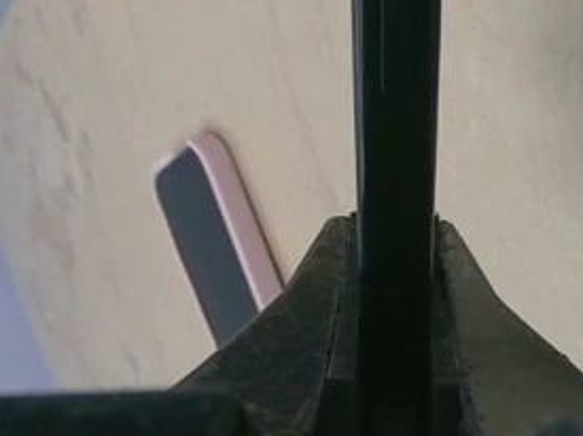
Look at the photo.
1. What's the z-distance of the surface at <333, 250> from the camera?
12.5cm
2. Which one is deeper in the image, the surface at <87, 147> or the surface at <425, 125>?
the surface at <87, 147>
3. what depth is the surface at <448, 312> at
10.2cm
